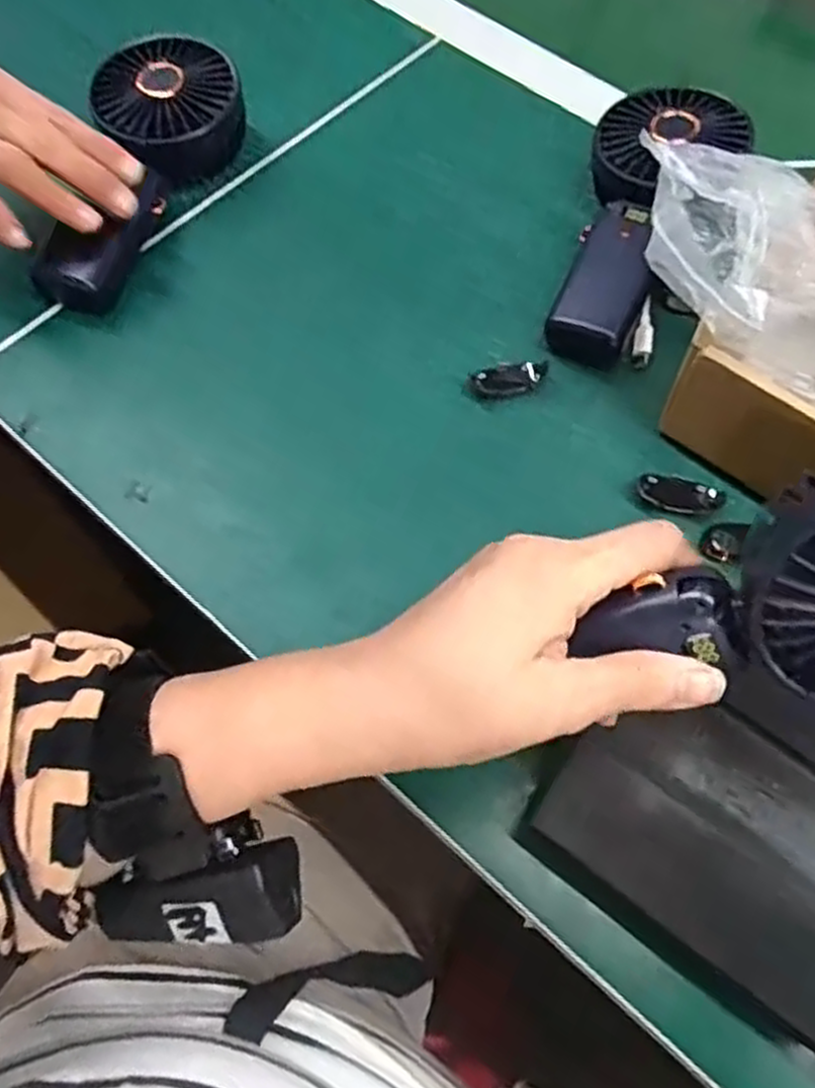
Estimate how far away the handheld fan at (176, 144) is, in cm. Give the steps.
Opposite edges: (186, 36), (97, 316)
Physical size ≈ 17.1 cm
Size in pixels = sqrt((186 - 97)^2 + (316 - 36)^2) = 294 px
Focal length ≈ 790 px
Distance = focal length * physical size / size in pixels = 790 * 17.1 / 294 = 45.9 cm
